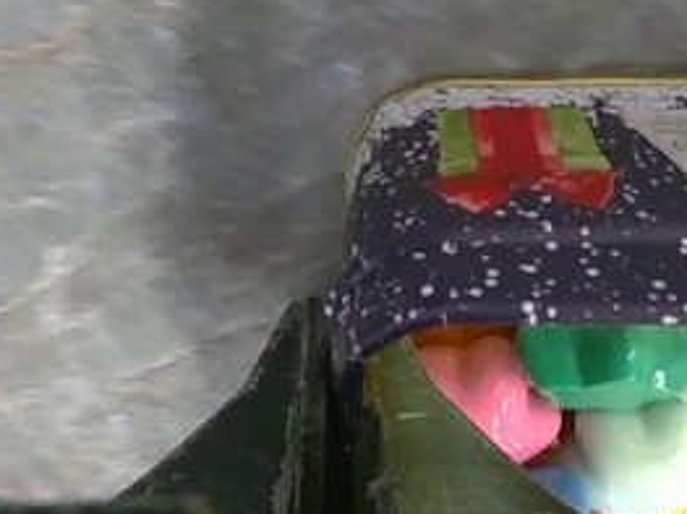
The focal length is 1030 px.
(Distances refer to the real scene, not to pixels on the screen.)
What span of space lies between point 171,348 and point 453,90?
6.1 centimetres

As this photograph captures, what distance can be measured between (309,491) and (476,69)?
74 millimetres

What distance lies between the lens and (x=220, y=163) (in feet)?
0.477

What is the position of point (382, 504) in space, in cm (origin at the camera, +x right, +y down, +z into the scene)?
(0.3, 1.9, 7.9)

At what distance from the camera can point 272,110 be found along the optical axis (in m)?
0.141

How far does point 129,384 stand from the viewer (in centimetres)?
16.7

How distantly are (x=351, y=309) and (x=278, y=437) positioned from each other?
20mm

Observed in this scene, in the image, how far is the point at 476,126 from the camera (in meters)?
0.128

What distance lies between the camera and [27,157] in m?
0.146

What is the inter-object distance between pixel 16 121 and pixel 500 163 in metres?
0.069

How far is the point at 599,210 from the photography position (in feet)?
0.355

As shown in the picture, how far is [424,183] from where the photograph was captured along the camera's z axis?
116mm

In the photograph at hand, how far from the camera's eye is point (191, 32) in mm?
135

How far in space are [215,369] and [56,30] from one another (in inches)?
2.33

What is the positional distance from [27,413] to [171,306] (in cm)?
3.3

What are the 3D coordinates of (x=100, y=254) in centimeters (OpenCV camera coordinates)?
(-3.6, -0.1, 15.4)

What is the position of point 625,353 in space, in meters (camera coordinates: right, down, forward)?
(0.038, 0.013, 0.140)

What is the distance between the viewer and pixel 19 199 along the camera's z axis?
0.149m
